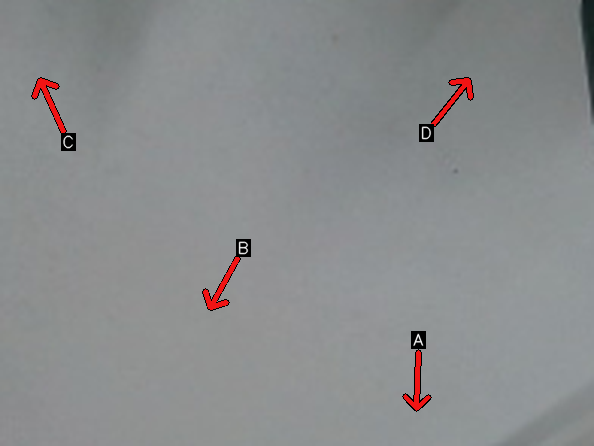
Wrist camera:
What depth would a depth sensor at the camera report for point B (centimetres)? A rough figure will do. 18 centimetres
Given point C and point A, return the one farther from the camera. point A
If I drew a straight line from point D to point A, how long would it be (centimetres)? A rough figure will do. 11 centimetres
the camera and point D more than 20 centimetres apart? no
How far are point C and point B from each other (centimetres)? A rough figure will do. 7 centimetres
